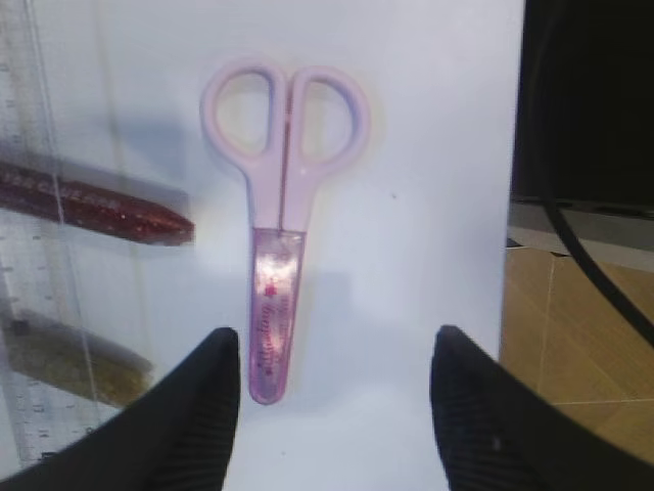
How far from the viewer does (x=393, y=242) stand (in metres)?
0.18

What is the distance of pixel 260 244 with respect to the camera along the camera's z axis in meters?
0.17

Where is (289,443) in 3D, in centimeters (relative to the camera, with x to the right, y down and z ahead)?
(-1.5, 8.5, 20.0)

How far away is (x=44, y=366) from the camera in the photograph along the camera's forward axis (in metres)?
0.17

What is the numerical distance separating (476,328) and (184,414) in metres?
0.14

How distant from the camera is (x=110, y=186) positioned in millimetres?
166

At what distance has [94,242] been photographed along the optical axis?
0.17m

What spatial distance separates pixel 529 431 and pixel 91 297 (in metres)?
0.15

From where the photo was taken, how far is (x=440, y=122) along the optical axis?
168 mm

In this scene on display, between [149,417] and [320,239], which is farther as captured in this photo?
[320,239]

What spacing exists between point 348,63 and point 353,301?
0.271 ft

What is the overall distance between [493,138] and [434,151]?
2.0 centimetres

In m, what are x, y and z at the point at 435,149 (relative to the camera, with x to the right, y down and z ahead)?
(0.037, -0.027, 0.171)

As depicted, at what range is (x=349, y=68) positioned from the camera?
16.1 cm

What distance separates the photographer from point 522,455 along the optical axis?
0.07 m

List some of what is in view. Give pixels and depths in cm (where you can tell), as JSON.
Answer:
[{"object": "red glitter glue stick", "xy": [98, 201], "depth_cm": 15.8}, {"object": "pink scissors", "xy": [279, 267], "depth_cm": 17.3}, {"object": "clear ruler", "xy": [40, 307]}, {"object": "gold glue stick", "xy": [72, 358], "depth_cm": 17.5}]

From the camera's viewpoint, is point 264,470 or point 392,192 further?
point 264,470

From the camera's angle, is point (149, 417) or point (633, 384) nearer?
point (149, 417)
